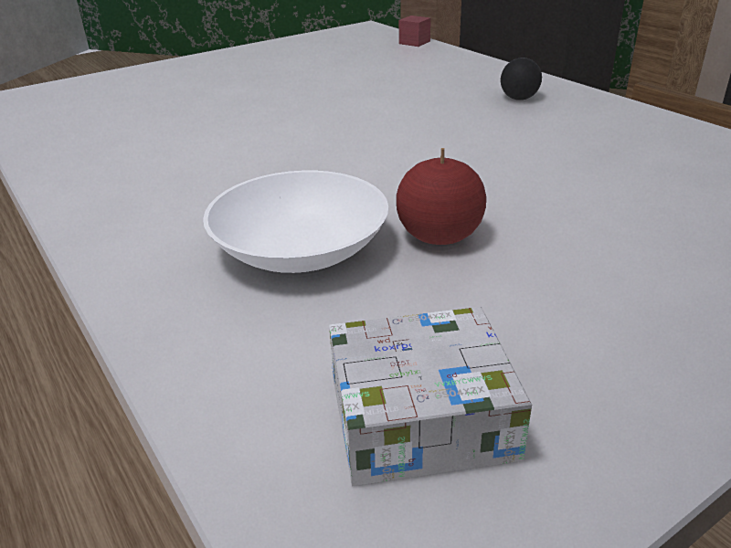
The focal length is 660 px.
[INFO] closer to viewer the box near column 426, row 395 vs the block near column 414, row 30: the box
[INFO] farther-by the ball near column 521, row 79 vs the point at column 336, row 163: 9.5 cm
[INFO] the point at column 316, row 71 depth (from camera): 81.2 cm
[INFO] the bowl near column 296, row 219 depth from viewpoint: 48.6 cm
